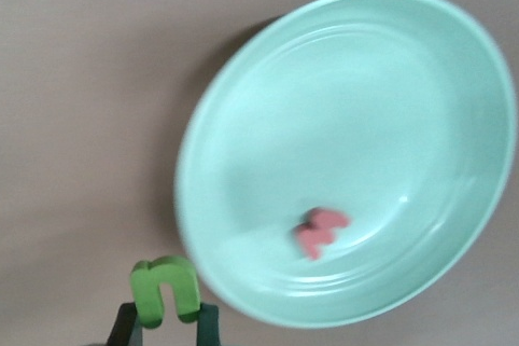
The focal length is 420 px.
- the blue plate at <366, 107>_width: 20 centimetres
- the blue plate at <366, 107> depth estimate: 24 centimetres
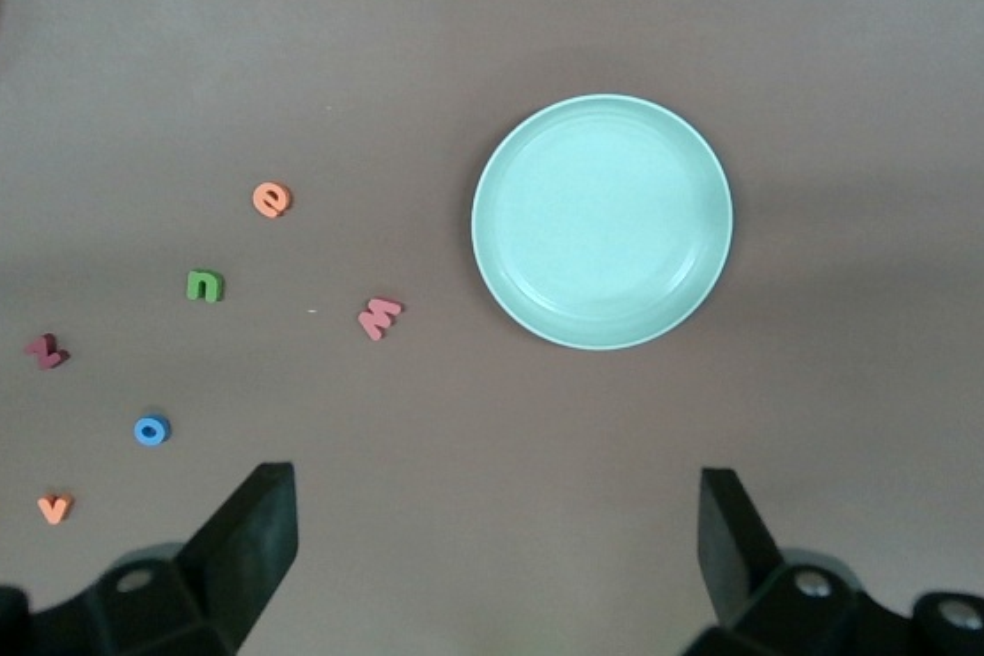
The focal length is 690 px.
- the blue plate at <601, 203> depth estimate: 54 centimetres
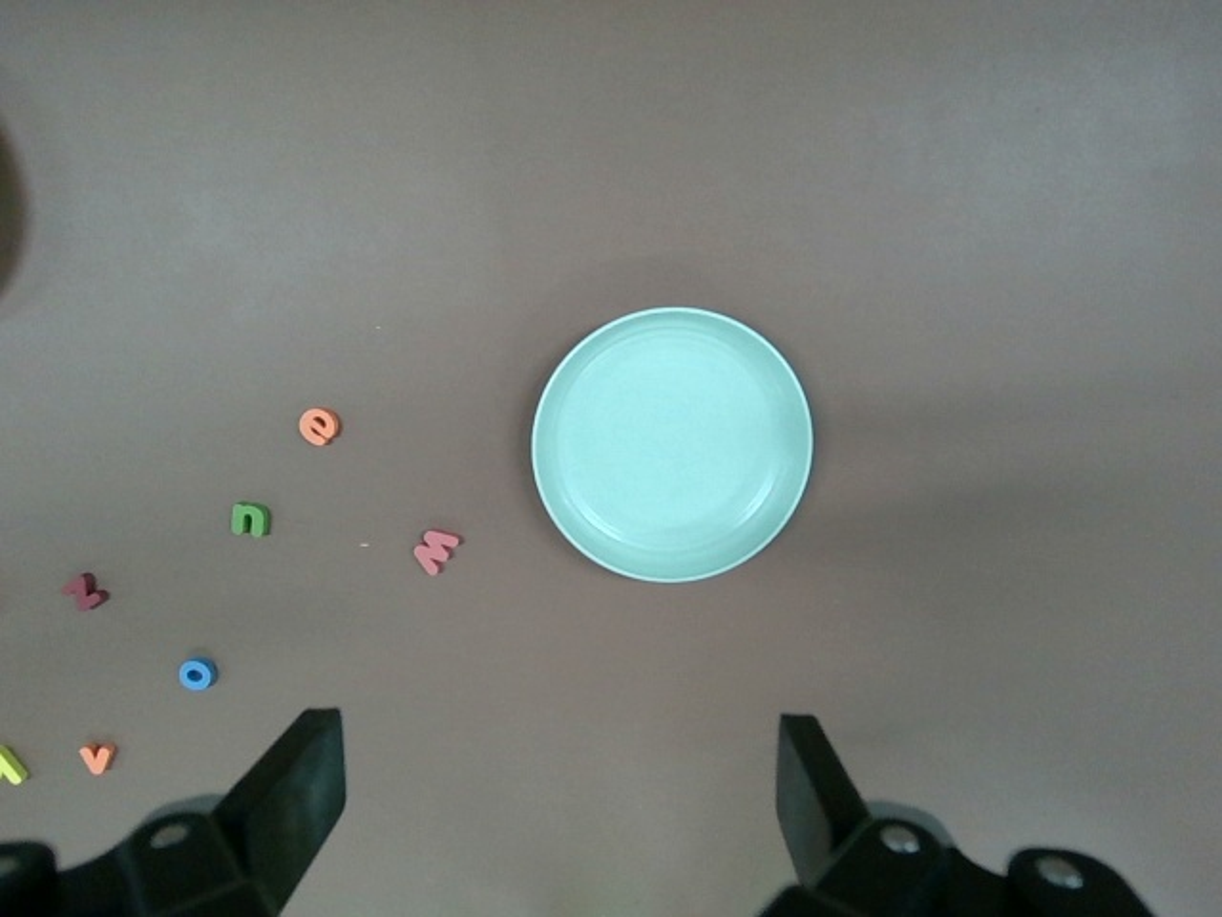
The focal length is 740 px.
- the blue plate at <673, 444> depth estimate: 54 centimetres
